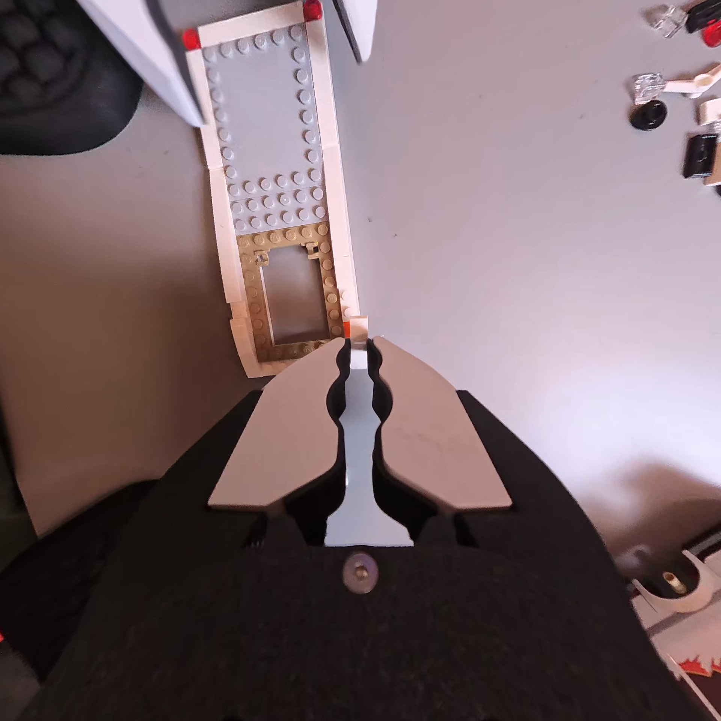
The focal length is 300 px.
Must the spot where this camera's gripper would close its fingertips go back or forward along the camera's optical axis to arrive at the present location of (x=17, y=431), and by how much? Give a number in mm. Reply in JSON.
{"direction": "forward", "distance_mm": 48}

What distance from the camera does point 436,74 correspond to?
0.441 feet

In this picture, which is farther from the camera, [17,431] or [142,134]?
[17,431]

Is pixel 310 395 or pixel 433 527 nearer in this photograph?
pixel 433 527

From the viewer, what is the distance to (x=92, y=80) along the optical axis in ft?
0.444

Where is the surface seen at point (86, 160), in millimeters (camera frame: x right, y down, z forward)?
(-143, -104, 158)

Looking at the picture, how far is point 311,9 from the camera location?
0.421 ft

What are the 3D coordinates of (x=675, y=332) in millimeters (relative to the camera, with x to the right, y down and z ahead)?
(147, -13, 141)

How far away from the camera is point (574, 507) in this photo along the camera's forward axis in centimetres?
6.3

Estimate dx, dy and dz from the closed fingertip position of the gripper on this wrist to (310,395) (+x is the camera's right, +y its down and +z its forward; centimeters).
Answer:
(-1.5, 1.9, -5.1)

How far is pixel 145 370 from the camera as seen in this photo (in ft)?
0.577

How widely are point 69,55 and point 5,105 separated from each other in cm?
3.9

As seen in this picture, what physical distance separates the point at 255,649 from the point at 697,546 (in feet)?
0.735

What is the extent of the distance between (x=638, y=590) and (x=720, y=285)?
15.5 cm

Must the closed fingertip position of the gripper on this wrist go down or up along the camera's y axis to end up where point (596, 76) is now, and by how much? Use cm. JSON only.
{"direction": "up", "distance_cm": 11.2}

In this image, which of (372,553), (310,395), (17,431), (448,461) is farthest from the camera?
(17,431)

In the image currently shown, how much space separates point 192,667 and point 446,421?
0.223 ft

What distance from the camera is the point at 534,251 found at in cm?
14.2

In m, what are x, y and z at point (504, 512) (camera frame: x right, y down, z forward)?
(0.030, 0.031, 0.063)

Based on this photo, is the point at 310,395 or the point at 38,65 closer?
the point at 310,395

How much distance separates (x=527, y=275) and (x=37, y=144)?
25.0cm

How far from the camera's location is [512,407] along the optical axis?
156 millimetres

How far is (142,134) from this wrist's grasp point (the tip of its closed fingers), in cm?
15.3

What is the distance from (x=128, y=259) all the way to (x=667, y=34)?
0.266 metres

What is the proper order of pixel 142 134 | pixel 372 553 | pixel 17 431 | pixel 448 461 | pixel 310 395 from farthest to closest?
pixel 17 431 → pixel 142 134 → pixel 310 395 → pixel 448 461 → pixel 372 553

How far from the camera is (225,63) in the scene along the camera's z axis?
0.137 metres

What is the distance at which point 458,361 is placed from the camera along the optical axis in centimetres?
15.5
